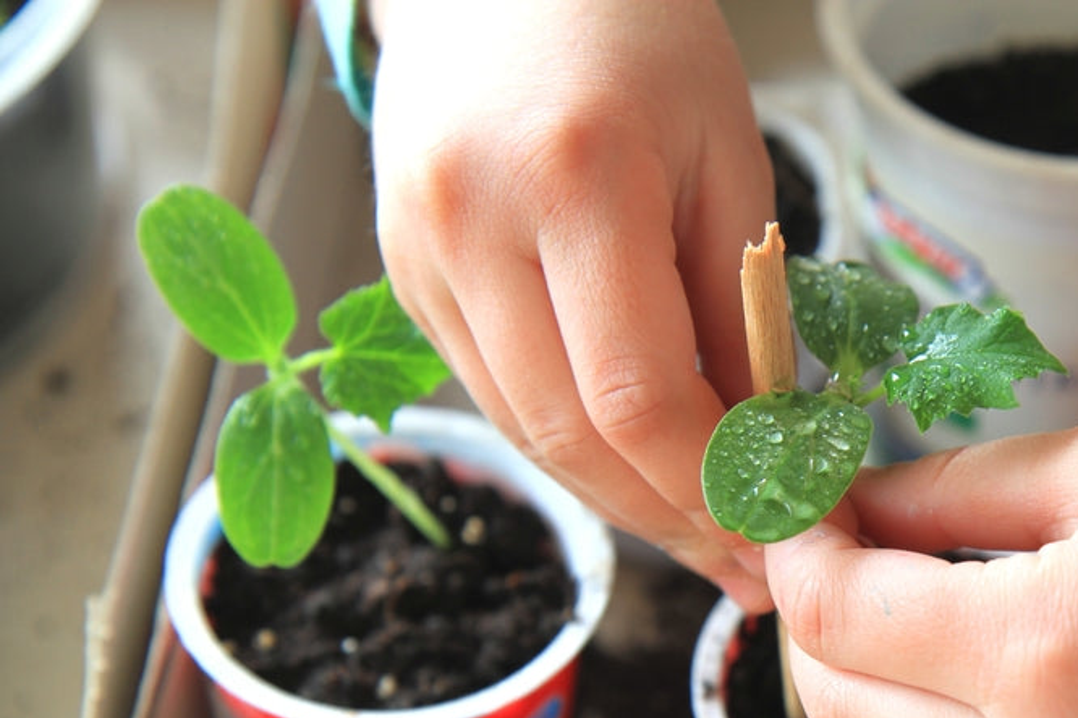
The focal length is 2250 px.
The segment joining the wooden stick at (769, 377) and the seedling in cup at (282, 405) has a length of 12.3 cm.
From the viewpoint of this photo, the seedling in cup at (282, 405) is 46.5 cm away.
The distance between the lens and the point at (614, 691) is 57.0 cm.
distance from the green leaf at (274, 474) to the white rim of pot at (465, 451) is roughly 8.2 cm
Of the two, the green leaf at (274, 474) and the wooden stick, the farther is the green leaf.
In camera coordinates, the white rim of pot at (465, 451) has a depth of 53.7 cm.
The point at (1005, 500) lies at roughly 38.7 cm from the camera.
